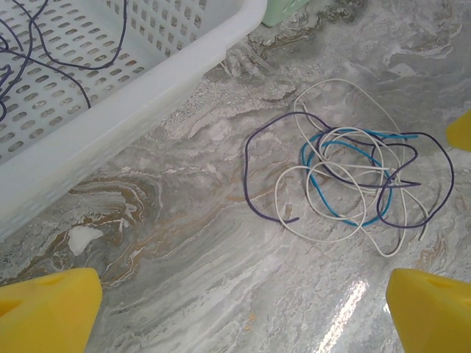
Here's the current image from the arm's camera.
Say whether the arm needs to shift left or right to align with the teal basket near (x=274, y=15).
Right
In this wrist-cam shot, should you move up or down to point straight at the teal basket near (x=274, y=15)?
Up
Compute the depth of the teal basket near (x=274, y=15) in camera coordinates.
About 29.4cm
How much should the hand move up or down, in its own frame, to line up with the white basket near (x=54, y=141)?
Up 3.7cm
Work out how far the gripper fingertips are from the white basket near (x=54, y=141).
About 8.8cm
